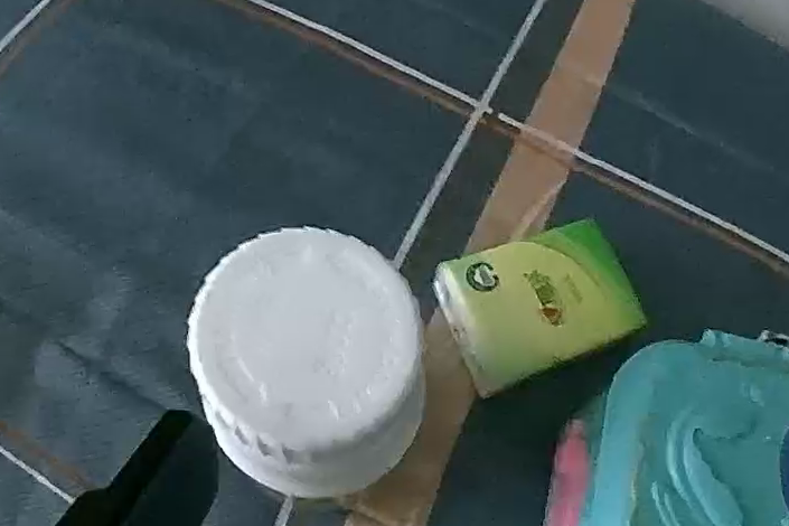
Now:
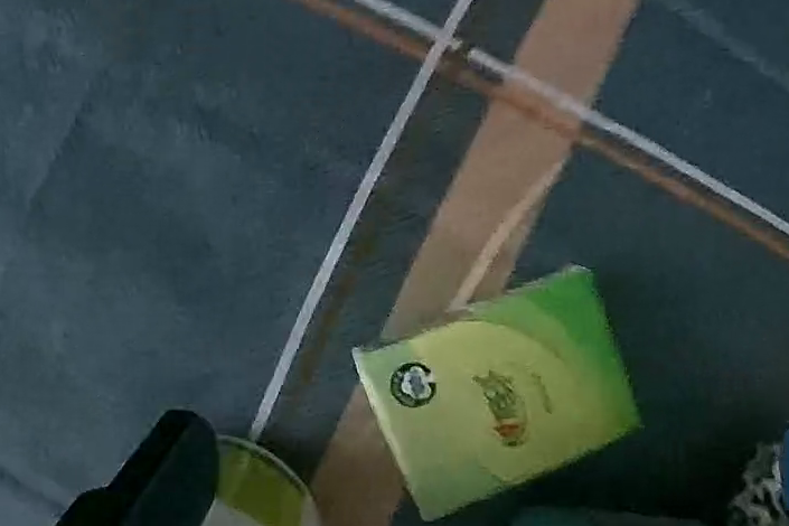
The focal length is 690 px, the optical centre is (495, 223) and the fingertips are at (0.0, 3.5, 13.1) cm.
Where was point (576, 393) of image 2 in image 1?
[598, 292]
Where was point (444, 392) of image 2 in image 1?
[504, 282]
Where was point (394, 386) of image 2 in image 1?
[469, 277]
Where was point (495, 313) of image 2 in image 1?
[536, 240]
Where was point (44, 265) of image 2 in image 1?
[207, 217]
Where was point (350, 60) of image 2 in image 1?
[426, 116]
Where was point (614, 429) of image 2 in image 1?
[629, 322]
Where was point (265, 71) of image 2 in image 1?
[372, 116]
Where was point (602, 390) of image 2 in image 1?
[616, 293]
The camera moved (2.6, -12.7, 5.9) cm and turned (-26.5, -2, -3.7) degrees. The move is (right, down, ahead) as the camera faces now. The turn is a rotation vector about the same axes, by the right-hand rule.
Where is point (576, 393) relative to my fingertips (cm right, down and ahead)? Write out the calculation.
Same point in image 1: (598, 292)
Lens distortion: small
Without the rotation = (598, 292) rotated by (26.5, 2, 3.7) degrees = (636, -31)
Disparity in y = -31 − 393 = -424 px
Pixels from centre = -31 − 223 = -254 px
Depth = (focal length × move down − pixels from centre × move ahead) / disparity = (690 × (-12.7) − (-254) × 5.9) / (-424) = (-8763 − (-1498.6)) / (-424) = -7264.4 / (-424) = 17.1 cm
Right of the camera = (x − centre x) × depth / focal length = (576 − 495) × 17.1 / 690 = 2.0 cm
Down from the camera = (y − centre y) × depth / focal length = (393 − 223) × 17.1 / 690 = 4.2 cm
Offset = (right, down, depth) − fingertips = (2.0, 4.2, 17.1) − (0.0, 3.5, 13.1) = (2.0, 0.7, 4.0) cm
Between the fingers? no
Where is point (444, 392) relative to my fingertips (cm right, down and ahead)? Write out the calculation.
Same point in image 1: (504, 282)
Lens distortion: small
Without the rotation = (504, 282) rotated by (26.5, 2, 3.7) degrees = (537, -49)
Disparity in y = -49 − 392 = -441 px
Pixels from centre = -49 − 223 = -272 px
Depth = (focal length × move down − pixels from centre × move ahead) / disparity = (690 × (-12.7) − (-272) × 5.9) / (-441) = (-8763 − (-1604.8)) / (-441) = -7158.2 / (-441) = 16.2 cm
Right of the camera = (x − centre x) × depth / focal length = (444 − 495) × 16.2 / 690 = -1.2 cm
Down from the camera = (y − centre y) × depth / focal length = (392 − 223) × 16.2 / 690 = 4.0 cm
Offset = (right, down, depth) − fingertips = (-1.2, 4.0, 16.2) − (0.0, 3.5, 13.1) = (-1.2, 0.5, 3.1) cm
Between the fingers? no
